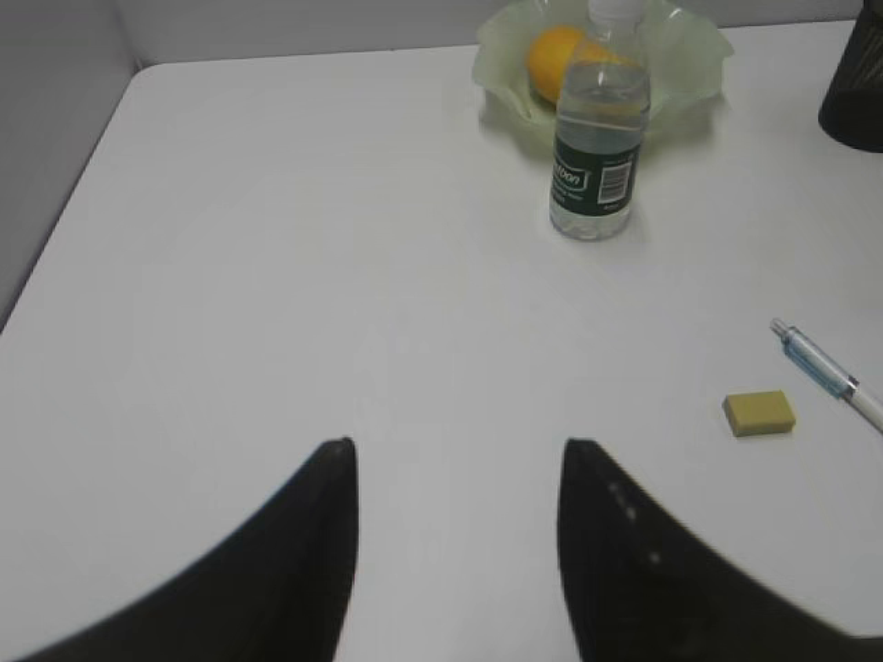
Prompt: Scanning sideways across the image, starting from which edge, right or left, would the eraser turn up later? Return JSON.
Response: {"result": "left"}

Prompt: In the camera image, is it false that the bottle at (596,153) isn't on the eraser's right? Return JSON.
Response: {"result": "no"}

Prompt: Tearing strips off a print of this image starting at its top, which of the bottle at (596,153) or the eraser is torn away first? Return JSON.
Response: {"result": "the bottle"}

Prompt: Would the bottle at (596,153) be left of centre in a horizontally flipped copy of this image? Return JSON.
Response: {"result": "yes"}

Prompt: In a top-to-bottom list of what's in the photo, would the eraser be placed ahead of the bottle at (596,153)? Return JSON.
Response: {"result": "no"}

